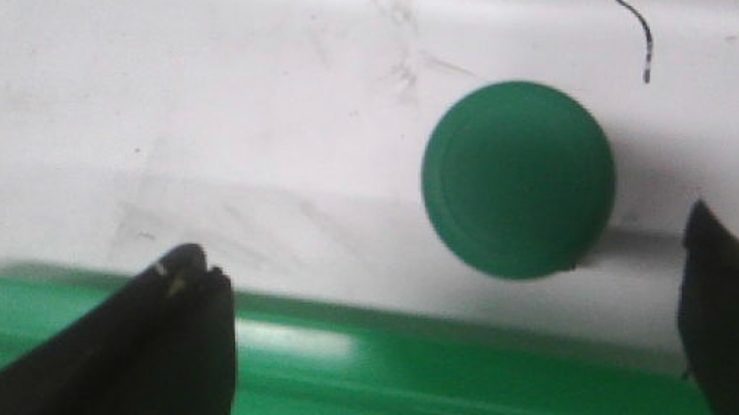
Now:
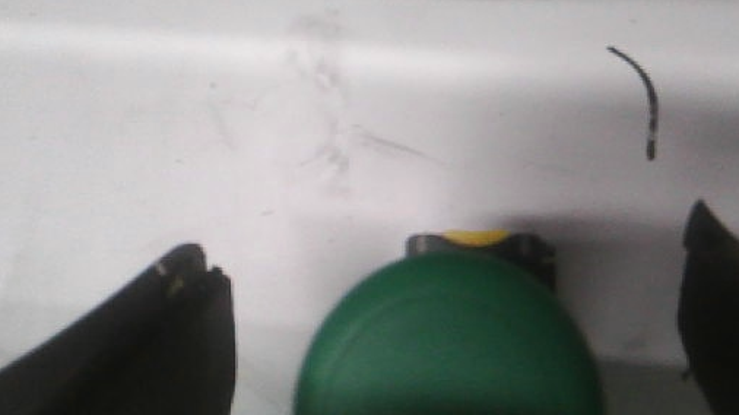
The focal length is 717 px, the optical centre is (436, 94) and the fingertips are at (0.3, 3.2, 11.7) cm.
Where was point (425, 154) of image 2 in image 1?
[475, 74]
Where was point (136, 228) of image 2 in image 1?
[252, 122]
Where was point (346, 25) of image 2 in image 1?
out of view
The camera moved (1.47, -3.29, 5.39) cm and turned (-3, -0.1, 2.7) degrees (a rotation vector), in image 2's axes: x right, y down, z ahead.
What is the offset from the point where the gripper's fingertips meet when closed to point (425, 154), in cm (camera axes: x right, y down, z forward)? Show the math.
In image 1: (475, 74)
Lens distortion: small
Without the rotation = (475, 74) rotated by (3, 0.1, -2.7) degrees = (474, 34)
Disparity in y = 34 − 154 = -120 px
Pixels from centre = 34 − 94 = -60 px
Depth = (focal length × move down − pixels from centre × move ahead) ÷ disparity = (717 × (-3.29) − (-60) × 5.39) ÷ (-120) = (-2358.93 − (-323.4)) ÷ (-120) = -2035.53 ÷ (-120) = 17.0 cm
Right of the camera = (x − centre x) × depth ÷ focal length = (425 − 436) × 17.0 ÷ 717 = -0.3 cm
Down from the camera = (y − centre y) × depth ÷ focal length = (154 − 94) × 17.0 ÷ 717 = 1.4 cm
Offset = (right, down, depth) − fingertips = (-0.3, 1.4, 17.0) − (0.3, 3.2, 11.7) = (-0.6, -1.8, 5.3) cm
If I closed now, would that point be between the fingertips? no
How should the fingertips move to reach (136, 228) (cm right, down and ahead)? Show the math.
In image 1: (252, 122)
Lens distortion: small
Without the rotation = (252, 122) rotated by (3, 0.1, -2.7) degrees = (254, 93)
Disparity in y = 93 − 228 = -135 px
Pixels from centre = 93 − 94 = -1 px
Depth = (focal length × move down − pixels from centre × move ahead) ÷ disparity = (717 × (-3.29) − (-1) × 5.39) ÷ (-135) = (-2358.93 − (-5.39)) ÷ (-135) = -2353.54 ÷ (-135) = 17.4 cm
Right of the camera = (x − centre x) × depth ÷ focal length = (136 − 436) × 17.4 ÷ 717 = -7.3 cm
Down from the camera = (y − centre y) × depth ÷ focal length = (228 − 94) × 17.4 ÷ 717 = 3.3 cm
Offset = (right, down, depth) − fingertips = (-7.3, 3.3, 17.4) − (0.3, 3.2, 11.7) = (-7.6, 0.1, 5.7) cm
If I closed now, would that point be between the fingertips? no
